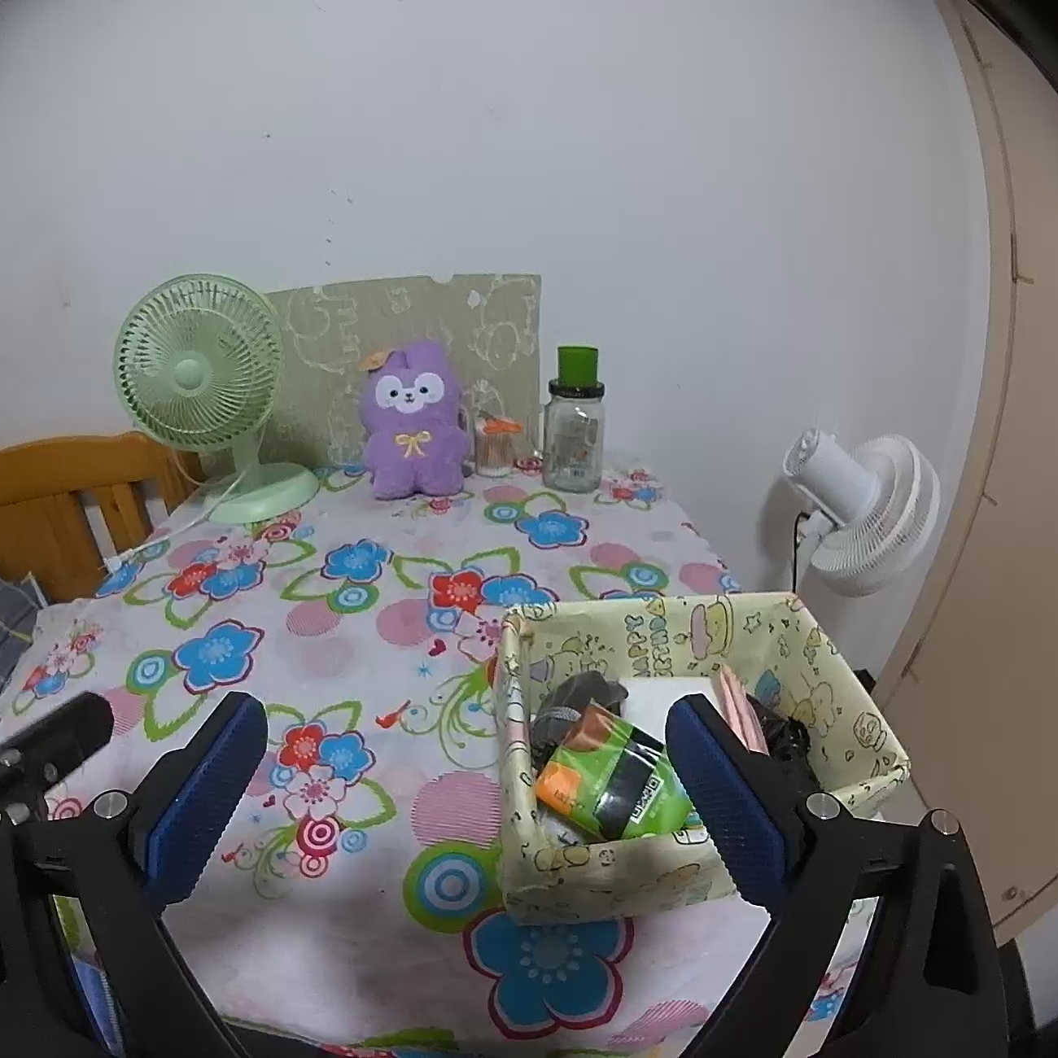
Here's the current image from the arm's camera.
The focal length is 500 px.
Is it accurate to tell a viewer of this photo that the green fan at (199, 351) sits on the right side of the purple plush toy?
no

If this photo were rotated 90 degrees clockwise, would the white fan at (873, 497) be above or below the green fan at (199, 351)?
below

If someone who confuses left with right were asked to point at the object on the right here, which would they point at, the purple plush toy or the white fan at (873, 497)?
the purple plush toy

